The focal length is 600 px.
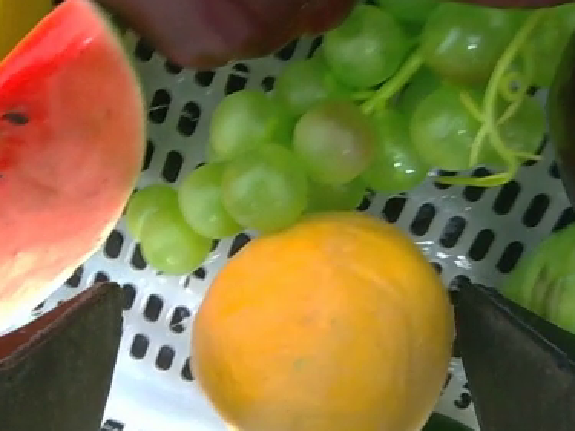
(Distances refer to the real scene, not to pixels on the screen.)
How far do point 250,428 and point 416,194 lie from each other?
0.086 m

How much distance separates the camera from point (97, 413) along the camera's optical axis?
0.130 meters

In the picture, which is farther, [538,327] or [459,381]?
[459,381]

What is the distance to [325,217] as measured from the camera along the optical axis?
0.132 meters

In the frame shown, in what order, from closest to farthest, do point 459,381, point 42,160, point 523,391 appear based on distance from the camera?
point 523,391 → point 42,160 → point 459,381

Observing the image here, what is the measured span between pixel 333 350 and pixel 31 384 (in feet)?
0.176

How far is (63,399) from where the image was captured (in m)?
0.112

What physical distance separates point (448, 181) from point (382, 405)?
0.070 meters

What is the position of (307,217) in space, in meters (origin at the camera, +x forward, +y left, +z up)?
(0.134, -0.004, 0.000)

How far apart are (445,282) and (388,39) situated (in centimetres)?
8.3

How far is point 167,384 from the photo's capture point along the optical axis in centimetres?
20.4

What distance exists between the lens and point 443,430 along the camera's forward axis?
6.31 inches

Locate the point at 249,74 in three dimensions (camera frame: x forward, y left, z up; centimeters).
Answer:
(17.3, 1.1, 4.0)

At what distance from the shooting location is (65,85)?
0.409 feet

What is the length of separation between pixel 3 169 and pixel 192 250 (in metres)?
0.047

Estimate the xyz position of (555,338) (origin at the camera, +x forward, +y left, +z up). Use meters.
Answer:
(0.104, -0.047, -0.021)

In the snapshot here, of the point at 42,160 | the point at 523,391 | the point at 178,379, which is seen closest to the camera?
the point at 523,391

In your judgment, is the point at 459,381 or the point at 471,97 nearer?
the point at 471,97

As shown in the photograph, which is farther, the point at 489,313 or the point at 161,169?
the point at 161,169

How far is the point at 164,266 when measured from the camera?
156mm

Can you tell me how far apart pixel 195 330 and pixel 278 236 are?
28mm

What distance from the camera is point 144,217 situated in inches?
6.42

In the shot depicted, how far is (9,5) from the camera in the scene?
143 mm
